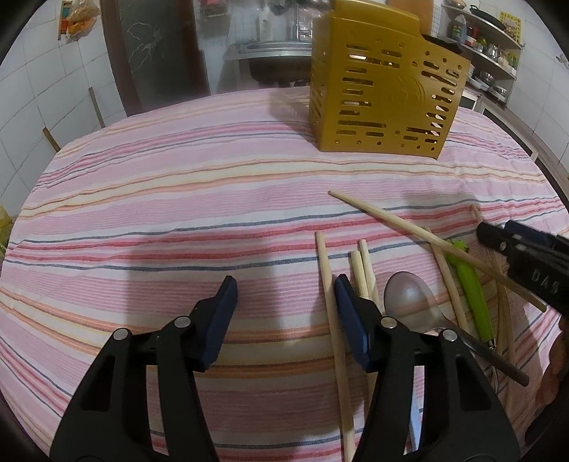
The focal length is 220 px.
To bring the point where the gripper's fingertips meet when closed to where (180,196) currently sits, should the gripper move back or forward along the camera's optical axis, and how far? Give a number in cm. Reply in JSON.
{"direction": "forward", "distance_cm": 3.0}

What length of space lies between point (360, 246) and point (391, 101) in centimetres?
13.6

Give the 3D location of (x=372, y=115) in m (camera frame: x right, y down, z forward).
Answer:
(0.080, -0.101, 0.170)

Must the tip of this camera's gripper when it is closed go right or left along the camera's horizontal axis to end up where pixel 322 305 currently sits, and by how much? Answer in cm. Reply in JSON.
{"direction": "right", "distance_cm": 2.1}

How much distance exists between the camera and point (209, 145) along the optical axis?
0.662 feet

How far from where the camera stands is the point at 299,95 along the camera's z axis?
0.281m

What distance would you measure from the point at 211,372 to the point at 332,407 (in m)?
0.064

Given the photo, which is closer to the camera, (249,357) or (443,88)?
(249,357)

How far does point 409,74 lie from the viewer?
13.3cm

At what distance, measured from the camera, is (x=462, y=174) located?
18.5cm

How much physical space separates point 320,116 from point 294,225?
0.357 ft

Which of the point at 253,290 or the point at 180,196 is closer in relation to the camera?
the point at 253,290

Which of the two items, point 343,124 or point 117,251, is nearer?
point 117,251

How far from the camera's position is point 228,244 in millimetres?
137

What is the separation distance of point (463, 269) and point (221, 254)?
0.538ft

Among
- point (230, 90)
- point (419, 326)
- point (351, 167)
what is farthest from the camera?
point (230, 90)

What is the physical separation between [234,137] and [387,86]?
15.6 cm

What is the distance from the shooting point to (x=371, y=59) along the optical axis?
12.6 centimetres

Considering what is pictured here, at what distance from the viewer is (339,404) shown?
0.080m

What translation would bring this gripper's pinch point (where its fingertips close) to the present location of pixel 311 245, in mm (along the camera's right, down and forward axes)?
(17, -23, 6)

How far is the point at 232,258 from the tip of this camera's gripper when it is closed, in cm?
3.5

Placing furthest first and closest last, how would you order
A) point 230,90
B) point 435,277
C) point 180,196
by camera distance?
point 230,90
point 180,196
point 435,277

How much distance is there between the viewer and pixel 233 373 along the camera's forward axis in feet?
0.299

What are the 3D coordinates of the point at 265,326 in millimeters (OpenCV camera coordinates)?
(-10, 53, 107)

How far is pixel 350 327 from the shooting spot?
0.280ft

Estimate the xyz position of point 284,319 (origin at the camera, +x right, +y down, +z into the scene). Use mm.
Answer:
(0, 50, 110)

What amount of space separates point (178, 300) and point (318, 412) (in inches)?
3.90
